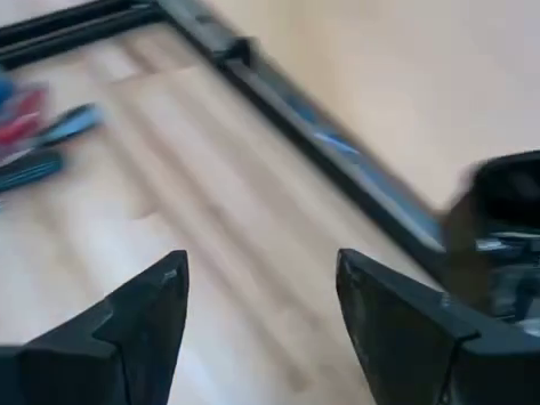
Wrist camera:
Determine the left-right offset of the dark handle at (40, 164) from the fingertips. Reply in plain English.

The side-to-side move that centers the gripper on the dark handle at (40, 164) is 22.8 cm left.

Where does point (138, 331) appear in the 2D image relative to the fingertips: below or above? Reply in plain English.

In the 2D image, point (138, 331) is below the fingertips.

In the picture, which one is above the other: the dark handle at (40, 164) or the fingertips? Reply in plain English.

In the picture, the dark handle at (40, 164) is above the fingertips.

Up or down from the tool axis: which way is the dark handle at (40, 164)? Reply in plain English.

In the gripper's frame, pointing straight at the dark handle at (40, 164) requires the gripper to move down.

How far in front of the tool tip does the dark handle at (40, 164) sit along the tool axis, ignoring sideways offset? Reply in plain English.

Measured along the approach axis, the fingertips are short of the dark handle at (40, 164) by 31.4 cm.

